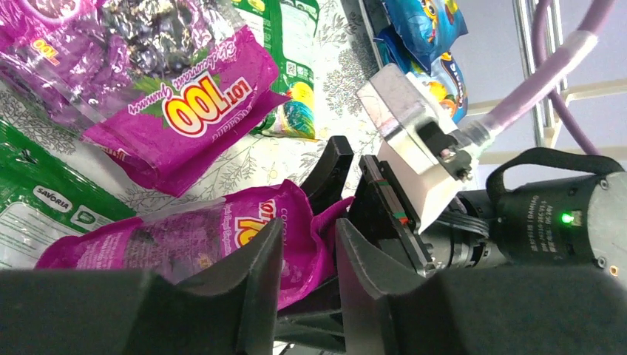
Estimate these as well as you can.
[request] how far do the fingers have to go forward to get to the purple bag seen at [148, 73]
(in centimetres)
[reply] About 9.8 centimeters
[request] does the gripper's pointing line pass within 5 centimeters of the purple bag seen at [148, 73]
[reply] No
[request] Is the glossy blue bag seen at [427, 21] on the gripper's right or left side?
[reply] Right
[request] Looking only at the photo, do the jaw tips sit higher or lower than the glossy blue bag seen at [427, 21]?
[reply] Lower
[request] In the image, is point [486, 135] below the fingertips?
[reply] No
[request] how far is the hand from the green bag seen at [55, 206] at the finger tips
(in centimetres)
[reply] About 16.5 centimeters
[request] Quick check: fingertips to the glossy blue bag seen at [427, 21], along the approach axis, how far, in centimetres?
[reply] About 32.8 centimeters
